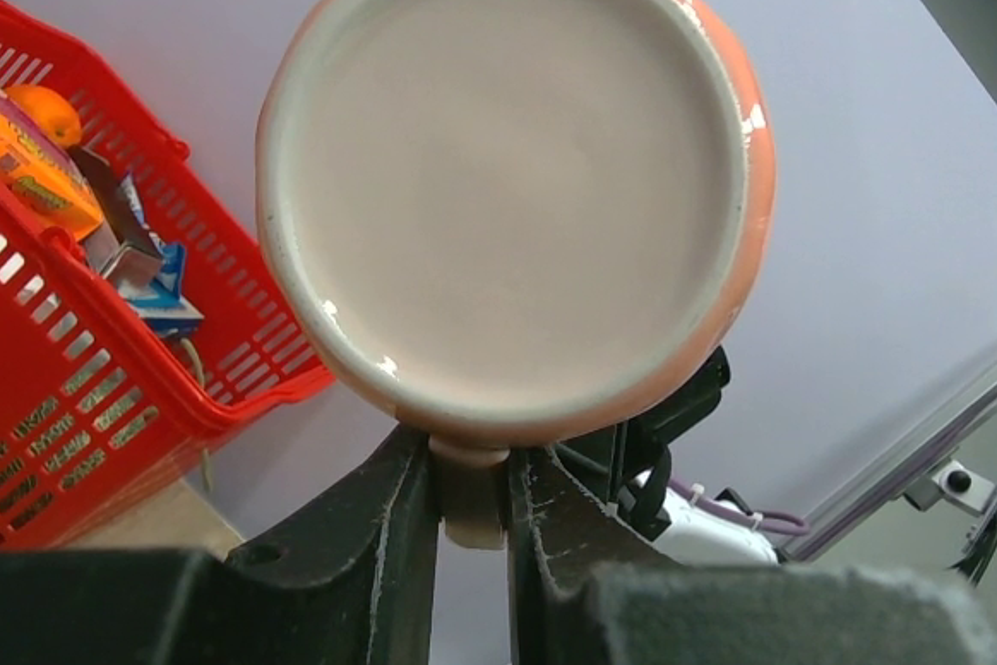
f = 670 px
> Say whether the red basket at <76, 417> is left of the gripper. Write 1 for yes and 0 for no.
1
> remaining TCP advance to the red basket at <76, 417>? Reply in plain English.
The forward distance from the fingertips along the tool axis to the red basket at <76, 417> is 152 mm.
